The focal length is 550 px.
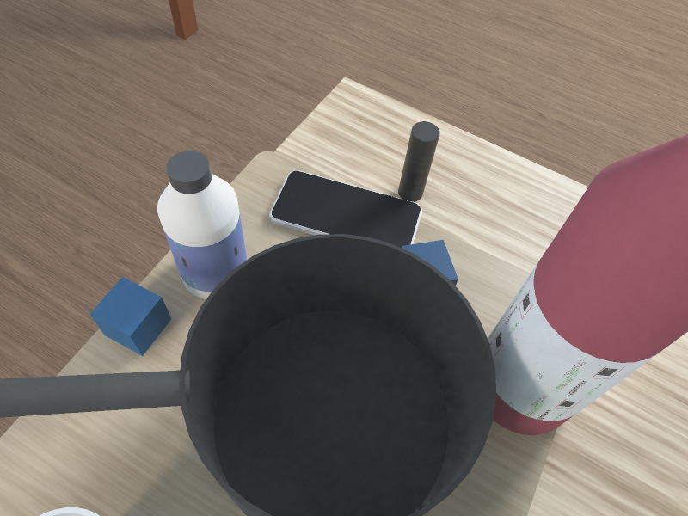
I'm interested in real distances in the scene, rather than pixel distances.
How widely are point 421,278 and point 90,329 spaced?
921 millimetres

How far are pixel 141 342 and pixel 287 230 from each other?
173mm

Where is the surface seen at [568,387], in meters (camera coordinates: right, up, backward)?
(0.146, -0.084, -0.361)

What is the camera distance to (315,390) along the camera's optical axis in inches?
17.95

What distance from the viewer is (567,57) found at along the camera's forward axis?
169.4 cm

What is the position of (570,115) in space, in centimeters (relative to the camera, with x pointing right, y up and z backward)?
(63.5, 39.9, -155.2)

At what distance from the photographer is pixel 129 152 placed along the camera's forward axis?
1.38m

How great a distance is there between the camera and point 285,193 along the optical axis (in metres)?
0.56

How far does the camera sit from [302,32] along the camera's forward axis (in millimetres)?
1682

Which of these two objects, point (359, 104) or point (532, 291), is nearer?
point (532, 291)

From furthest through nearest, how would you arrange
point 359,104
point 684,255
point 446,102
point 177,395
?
point 446,102 → point 359,104 → point 177,395 → point 684,255

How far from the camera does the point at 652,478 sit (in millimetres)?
438

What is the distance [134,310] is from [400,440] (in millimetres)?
236

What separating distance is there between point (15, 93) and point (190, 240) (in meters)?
1.36

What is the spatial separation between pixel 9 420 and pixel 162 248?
17.43 inches

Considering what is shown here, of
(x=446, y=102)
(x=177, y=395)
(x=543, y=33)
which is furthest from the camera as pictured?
(x=543, y=33)

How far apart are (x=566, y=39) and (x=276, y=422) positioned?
5.611 feet

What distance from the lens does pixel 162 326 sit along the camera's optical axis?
476 millimetres

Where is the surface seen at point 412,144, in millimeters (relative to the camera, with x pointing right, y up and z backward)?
(63, 105, -513)

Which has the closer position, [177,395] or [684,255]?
[684,255]

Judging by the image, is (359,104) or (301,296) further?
(359,104)

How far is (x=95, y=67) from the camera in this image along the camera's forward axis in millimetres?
1542

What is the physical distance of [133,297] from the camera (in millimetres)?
452
